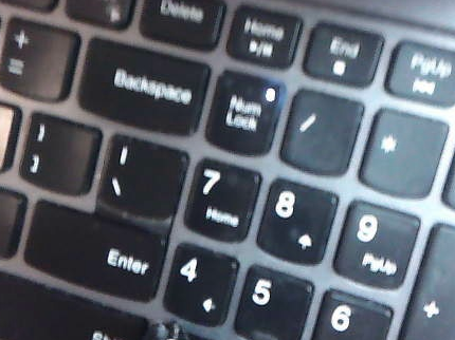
**Question:** how far ahead along the gripper direction is the laptop
Give it in centimeters.
**Answer:** 2.4 centimetres

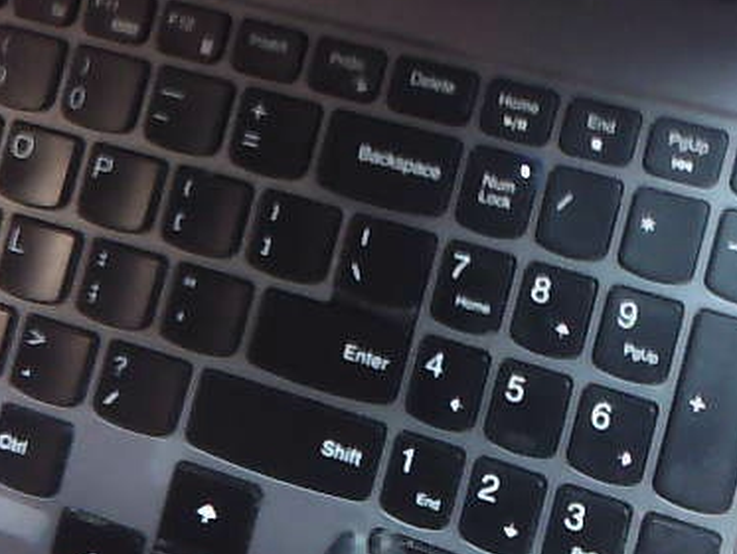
**Question:** how far ahead along the gripper direction is the laptop
Give it in centimeters.
**Answer:** 9.4 centimetres

